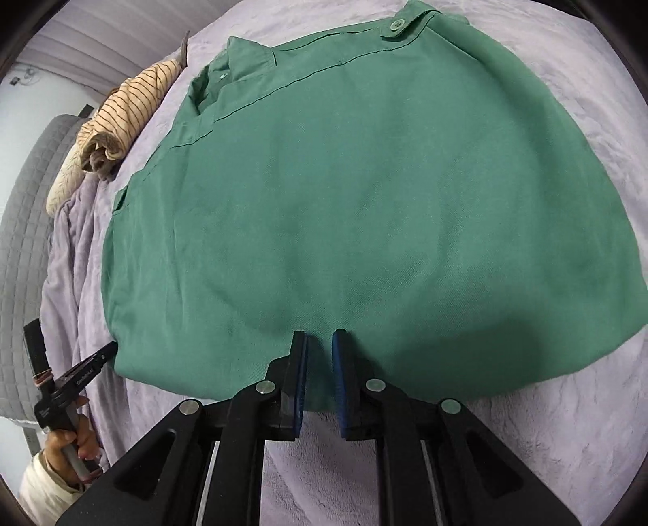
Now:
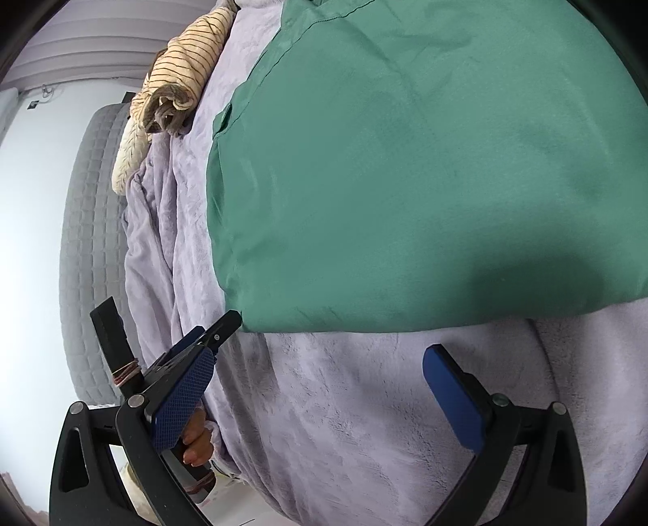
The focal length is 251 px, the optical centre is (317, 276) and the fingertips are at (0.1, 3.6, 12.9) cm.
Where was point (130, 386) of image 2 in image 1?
[46, 387]
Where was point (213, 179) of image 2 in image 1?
[107, 251]
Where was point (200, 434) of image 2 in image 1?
[87, 436]
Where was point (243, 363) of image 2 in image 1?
[115, 399]
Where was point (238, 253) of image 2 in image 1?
[116, 315]
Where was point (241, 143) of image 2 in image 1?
[127, 230]
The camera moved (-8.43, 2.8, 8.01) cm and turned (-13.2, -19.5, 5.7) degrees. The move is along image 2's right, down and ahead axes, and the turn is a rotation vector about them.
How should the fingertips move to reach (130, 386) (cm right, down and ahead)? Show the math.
In image 1: (46, 387)
Lens distortion: too large to triangulate
Depth ≈ 14.7 cm
Right of the camera ≈ -15.4 cm
Down from the camera ≈ 9.0 cm
From the fingertips = (right, down, depth) - fingertips = (-15.4, 9.0, 14.7) - (0.1, 3.6, 12.9) = (-15.5, 5.4, 1.8) cm
Is that point where the fingertips would close? no
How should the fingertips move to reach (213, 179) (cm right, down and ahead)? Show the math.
In image 1: (107, 251)
Lens distortion: too large to triangulate
Depth ≈ 26.2 cm
Right of the camera ≈ -12.4 cm
Down from the camera ≈ -11.5 cm
From the fingertips = (right, down, depth) - fingertips = (-12.4, -11.5, 26.2) - (0.1, 3.6, 12.9) = (-12.5, -15.1, 13.3) cm
Is that point where the fingertips would close? no
